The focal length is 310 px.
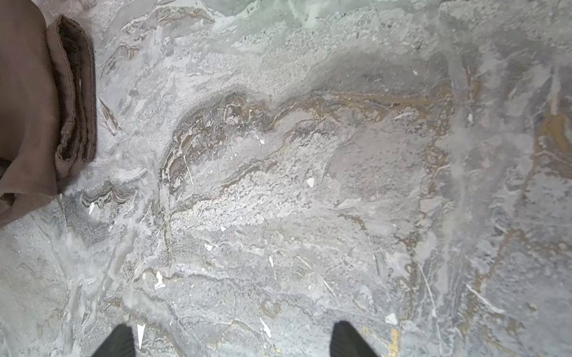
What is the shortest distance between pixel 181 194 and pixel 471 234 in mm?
199

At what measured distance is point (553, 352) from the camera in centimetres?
16.9

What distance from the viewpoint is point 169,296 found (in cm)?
25.2

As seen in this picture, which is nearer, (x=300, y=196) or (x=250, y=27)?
(x=300, y=196)

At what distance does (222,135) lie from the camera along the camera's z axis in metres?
0.245

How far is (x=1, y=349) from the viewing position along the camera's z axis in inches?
13.71

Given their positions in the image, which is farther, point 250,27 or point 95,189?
point 95,189

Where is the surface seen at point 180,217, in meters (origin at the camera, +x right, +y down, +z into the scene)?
(-0.091, 0.031, 0.254)

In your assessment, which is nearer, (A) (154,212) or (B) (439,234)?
(B) (439,234)

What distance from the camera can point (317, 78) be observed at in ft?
0.718

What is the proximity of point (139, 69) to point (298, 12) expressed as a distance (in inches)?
6.63

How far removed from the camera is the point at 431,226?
0.189 meters

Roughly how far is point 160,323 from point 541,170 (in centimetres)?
26.8

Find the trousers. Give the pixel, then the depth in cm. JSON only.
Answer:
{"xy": [12, 83], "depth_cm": 30.0}

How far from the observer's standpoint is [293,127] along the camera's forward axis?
0.730 feet

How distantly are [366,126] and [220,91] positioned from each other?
11.8cm

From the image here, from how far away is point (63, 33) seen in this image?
1.033ft

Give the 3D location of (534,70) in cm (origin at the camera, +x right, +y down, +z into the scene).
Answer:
(12.0, -5.1, 17.8)
